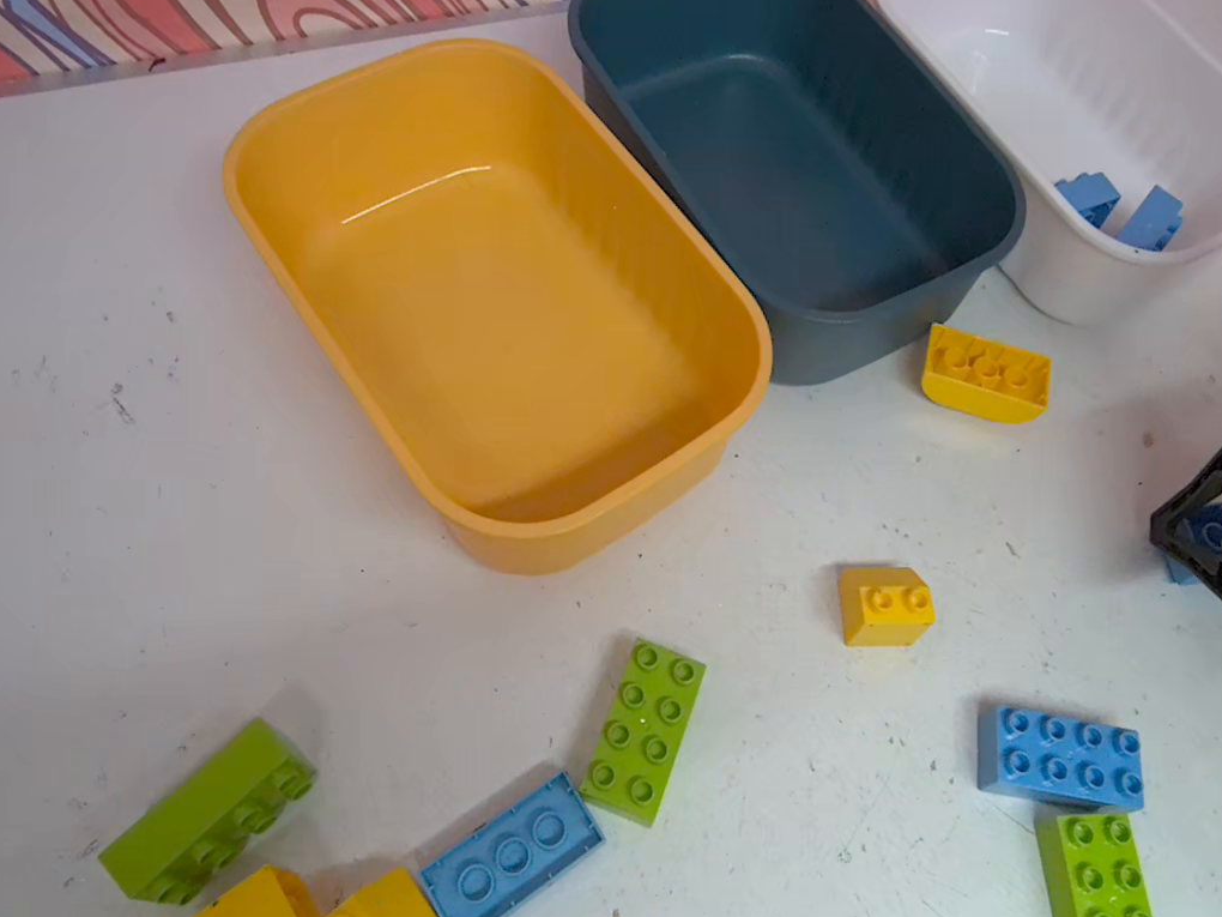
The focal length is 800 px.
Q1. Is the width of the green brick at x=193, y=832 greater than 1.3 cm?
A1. Yes

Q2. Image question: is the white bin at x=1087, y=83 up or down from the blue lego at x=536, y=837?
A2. Up

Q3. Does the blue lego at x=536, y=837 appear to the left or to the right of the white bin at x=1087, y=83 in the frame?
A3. Left

